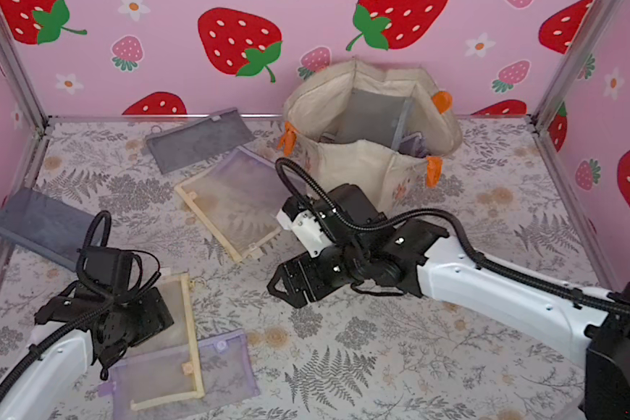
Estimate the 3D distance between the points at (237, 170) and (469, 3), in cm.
58.3
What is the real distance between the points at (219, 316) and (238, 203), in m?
0.25
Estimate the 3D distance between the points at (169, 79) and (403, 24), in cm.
51.9
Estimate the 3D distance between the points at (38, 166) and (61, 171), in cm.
6.1
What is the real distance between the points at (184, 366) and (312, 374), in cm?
21.1
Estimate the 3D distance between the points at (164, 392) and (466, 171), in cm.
75.9
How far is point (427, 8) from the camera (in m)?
1.06
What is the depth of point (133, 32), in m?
1.10
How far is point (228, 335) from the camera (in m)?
0.91
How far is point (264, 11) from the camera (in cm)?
106.0
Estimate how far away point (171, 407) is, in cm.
84.2
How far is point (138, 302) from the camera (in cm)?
79.2
